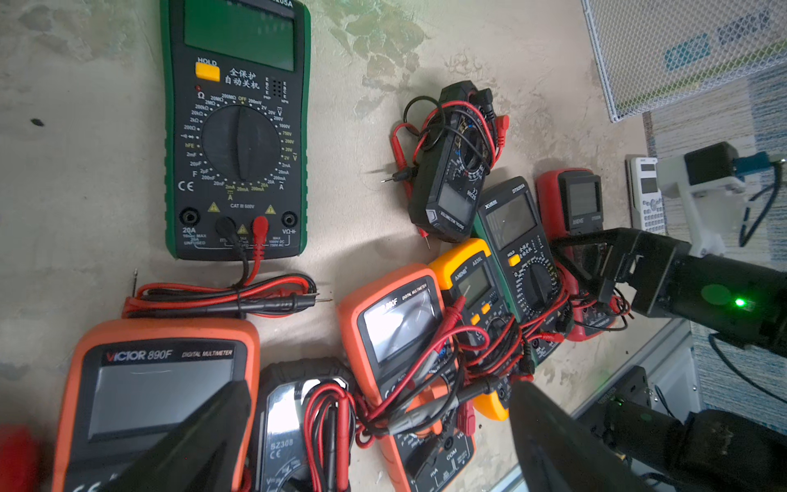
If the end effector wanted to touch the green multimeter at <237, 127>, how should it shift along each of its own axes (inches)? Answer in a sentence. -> In the end effector's own frame, reaching the green multimeter at <237, 127> takes a move of 3.5 inches to the left, 2.7 inches up and 4.6 inches forward.
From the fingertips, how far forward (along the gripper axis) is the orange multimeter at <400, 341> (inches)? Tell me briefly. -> 3.1 inches.
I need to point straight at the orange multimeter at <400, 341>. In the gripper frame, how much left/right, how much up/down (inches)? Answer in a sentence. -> The alignment correction needed for the orange multimeter at <400, 341> in the tool frame is 0.5 inches to the right and 2.2 inches down.
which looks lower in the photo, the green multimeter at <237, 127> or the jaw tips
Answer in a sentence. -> The jaw tips are lower in the photo.
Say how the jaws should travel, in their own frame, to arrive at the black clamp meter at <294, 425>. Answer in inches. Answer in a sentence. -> Measured from the fingertips in gripper coordinates, the black clamp meter at <294, 425> lies 2.2 inches to the left, 3.4 inches down and 1.6 inches forward.
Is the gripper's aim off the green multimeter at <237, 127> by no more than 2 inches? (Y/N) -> N
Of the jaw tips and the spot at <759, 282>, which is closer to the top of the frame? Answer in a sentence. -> The spot at <759, 282> is nearer the top of the frame than the jaw tips.
